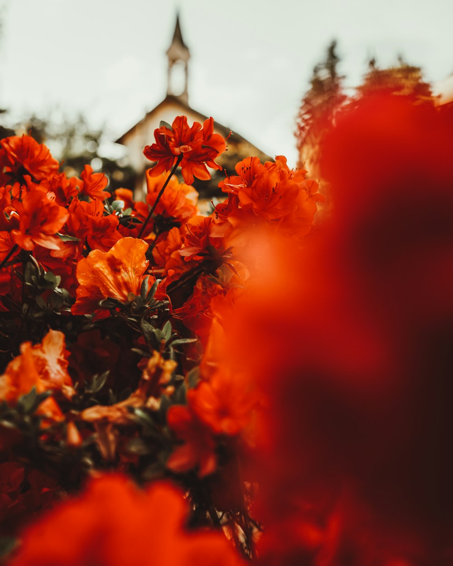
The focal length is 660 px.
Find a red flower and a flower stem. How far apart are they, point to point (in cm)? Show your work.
Red flower: pixel (185, 149), depth ≈ 49.1 cm
Flower stem: pixel (160, 194), depth ≈ 48.7 cm
Gap across the image ≈ 3.9 cm
Depth gap = 49.1 - 48.7 = 0.4 cm
Straight-line distance = √(gap across the image² + depth gap²) = √(3.9² + 0.4²) = 3.9 cm
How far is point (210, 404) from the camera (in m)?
0.335
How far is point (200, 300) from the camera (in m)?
0.451
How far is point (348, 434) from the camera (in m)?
0.333
